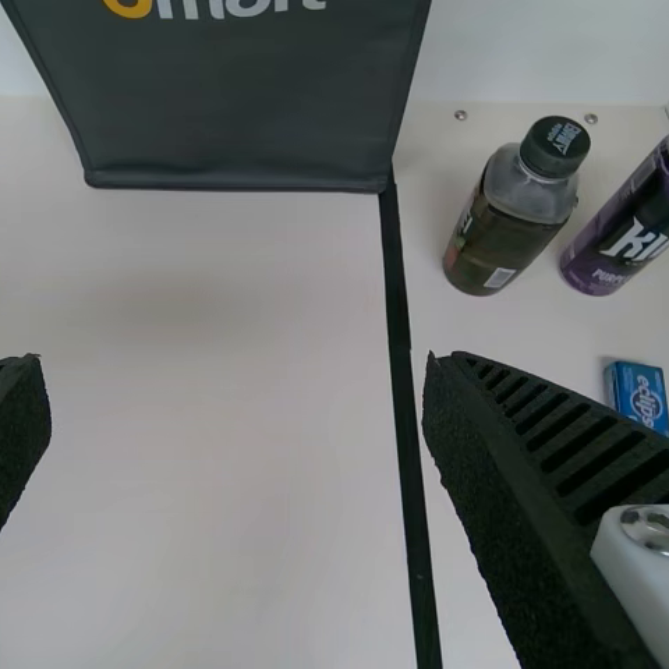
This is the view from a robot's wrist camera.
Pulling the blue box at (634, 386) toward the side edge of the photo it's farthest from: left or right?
left
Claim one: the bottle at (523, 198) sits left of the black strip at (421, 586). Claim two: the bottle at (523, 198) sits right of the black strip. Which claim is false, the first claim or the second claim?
the first claim
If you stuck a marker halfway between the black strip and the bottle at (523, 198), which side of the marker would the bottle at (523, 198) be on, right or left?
right
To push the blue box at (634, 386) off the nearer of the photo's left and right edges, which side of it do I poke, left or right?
left
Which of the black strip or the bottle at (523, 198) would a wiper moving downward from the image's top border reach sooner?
the bottle
